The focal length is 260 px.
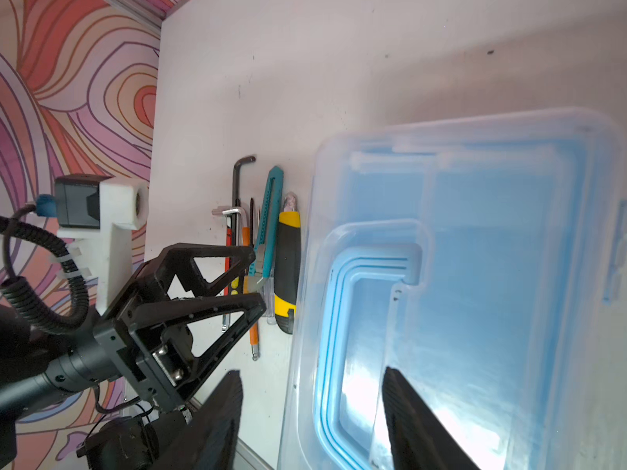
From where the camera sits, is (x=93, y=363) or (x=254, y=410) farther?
(x=254, y=410)

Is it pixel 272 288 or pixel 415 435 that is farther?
pixel 272 288

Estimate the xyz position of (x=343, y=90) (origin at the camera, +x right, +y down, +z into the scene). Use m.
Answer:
(0.034, -0.158, 0.307)

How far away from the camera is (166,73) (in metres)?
0.575

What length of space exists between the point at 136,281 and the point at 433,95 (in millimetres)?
300

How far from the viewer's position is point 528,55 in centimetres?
20.9

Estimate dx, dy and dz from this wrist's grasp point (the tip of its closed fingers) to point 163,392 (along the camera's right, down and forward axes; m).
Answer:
(-0.095, 0.047, 0.077)

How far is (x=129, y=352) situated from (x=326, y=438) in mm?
139

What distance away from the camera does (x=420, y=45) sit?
0.843 feet

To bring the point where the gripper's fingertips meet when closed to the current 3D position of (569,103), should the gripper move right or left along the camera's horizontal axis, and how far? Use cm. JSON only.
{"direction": "right", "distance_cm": 18.8}

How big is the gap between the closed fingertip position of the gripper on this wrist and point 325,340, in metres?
0.070

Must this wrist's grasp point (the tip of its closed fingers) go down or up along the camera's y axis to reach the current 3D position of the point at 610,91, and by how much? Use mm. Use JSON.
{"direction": "up", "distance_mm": 142}

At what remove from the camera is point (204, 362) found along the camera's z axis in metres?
0.182

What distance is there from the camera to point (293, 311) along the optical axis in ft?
1.044

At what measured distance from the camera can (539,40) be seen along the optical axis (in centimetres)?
20.6

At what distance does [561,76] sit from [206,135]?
0.468m

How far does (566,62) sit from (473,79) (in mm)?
58

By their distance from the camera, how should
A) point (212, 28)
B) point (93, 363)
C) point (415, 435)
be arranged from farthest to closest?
1. point (212, 28)
2. point (93, 363)
3. point (415, 435)

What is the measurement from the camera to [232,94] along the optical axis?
43.0 centimetres

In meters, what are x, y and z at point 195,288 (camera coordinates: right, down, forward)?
(-0.122, 0.052, 0.270)

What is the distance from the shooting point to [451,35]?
0.241 m

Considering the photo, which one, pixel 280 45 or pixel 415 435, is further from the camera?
pixel 280 45

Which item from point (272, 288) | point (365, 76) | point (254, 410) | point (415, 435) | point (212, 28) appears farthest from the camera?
point (212, 28)

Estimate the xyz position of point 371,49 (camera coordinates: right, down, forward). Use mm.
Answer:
(63, -190, 288)

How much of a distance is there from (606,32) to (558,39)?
0.97 inches

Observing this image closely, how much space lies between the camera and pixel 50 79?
501mm

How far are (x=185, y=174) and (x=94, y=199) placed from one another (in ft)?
1.205
